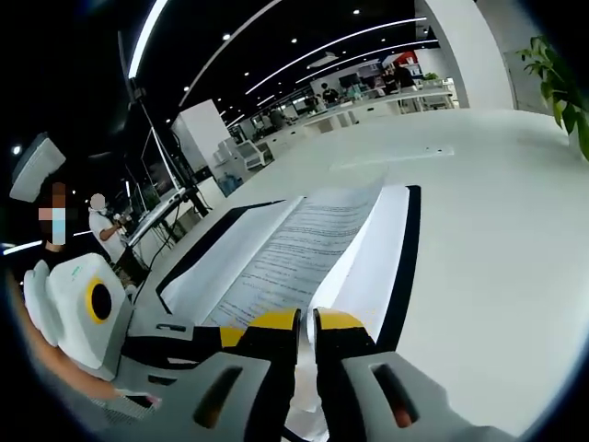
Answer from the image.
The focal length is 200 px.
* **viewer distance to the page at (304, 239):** 9.4 inches
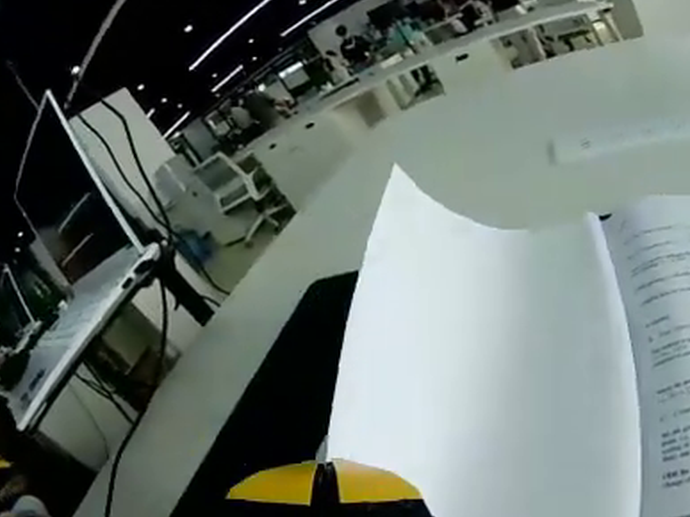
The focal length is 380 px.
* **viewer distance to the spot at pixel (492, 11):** 134.8 inches
